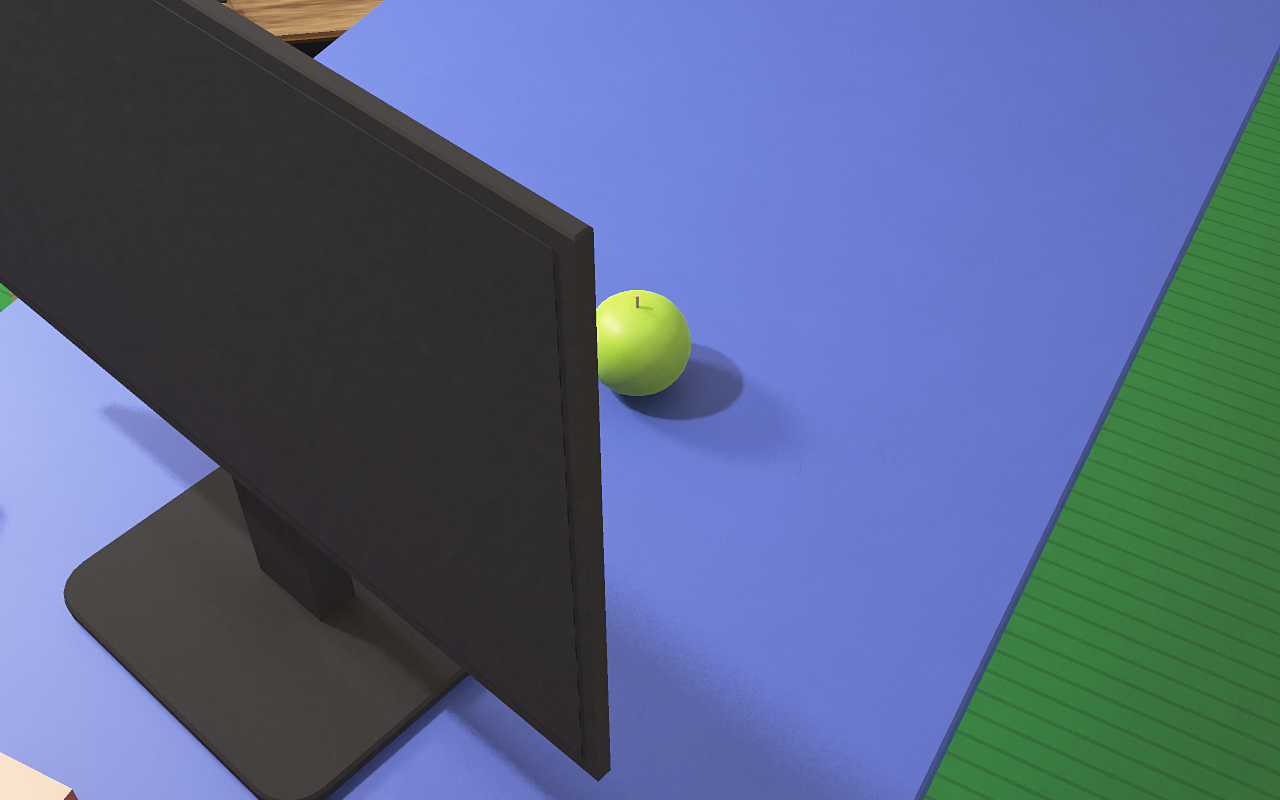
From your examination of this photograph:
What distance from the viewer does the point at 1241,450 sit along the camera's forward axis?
6.923ft

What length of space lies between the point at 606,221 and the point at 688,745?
1.419 ft

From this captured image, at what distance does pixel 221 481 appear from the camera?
0.920m

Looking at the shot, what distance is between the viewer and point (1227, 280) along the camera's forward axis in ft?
7.704

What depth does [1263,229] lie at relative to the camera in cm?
243.0

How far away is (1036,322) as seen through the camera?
1028 mm

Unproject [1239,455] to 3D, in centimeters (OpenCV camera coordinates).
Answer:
(83.4, 7.7, 210.4)

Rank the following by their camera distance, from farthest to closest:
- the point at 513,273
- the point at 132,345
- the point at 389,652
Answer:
the point at 389,652 → the point at 132,345 → the point at 513,273

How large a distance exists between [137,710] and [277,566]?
0.106 meters

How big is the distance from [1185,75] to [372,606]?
2.602 ft

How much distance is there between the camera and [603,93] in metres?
1.207

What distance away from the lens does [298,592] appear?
849mm

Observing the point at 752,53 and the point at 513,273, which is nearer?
the point at 513,273

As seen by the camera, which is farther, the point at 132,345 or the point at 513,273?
the point at 132,345

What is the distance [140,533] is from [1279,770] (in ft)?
4.629

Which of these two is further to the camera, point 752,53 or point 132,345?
point 752,53

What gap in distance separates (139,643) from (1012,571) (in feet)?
1.640

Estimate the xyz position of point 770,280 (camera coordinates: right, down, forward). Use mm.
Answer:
(91, -84, 1057)

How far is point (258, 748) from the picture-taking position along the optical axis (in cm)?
79.6

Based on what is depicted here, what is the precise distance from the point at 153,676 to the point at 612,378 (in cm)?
32.3

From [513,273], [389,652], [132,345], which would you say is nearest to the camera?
[513,273]

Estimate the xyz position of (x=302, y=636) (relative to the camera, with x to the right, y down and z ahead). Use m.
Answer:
(-0.188, 0.132, 0.844)

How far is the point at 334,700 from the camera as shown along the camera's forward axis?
0.815 meters
